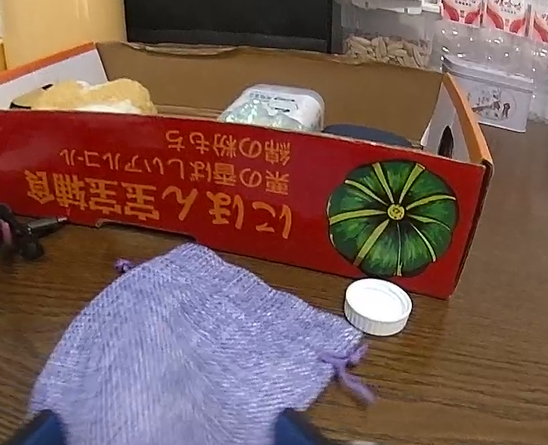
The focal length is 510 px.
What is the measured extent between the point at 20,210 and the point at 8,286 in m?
0.075

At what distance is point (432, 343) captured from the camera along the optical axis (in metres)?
0.213

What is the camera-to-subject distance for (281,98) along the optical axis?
0.367 m

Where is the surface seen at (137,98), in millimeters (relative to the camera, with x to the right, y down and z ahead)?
(-89, -86, 333)

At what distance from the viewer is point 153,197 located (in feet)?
0.832

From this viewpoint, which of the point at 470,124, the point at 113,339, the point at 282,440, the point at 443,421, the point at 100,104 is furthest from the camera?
the point at 100,104

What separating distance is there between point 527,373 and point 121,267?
0.197 meters

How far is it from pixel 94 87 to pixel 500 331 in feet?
0.968

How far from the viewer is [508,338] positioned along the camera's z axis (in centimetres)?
22.0

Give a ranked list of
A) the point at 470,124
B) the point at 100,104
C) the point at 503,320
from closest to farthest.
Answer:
the point at 503,320
the point at 470,124
the point at 100,104

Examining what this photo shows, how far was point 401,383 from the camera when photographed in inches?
7.48

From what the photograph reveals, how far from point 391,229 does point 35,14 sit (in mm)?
429

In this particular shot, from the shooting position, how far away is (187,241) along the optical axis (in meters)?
0.267

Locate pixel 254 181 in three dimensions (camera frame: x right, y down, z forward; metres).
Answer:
(-0.009, -0.019, 0.235)

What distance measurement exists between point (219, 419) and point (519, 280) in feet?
0.663

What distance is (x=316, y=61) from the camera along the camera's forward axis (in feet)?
1.386

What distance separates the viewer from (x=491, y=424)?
173 mm

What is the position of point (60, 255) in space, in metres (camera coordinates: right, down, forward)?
(-0.111, 0.016, 0.249)

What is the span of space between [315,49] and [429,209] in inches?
15.94

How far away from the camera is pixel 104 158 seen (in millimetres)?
248

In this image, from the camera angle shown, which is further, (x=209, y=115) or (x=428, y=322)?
(x=209, y=115)

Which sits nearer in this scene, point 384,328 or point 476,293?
point 384,328

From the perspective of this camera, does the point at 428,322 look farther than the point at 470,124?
No
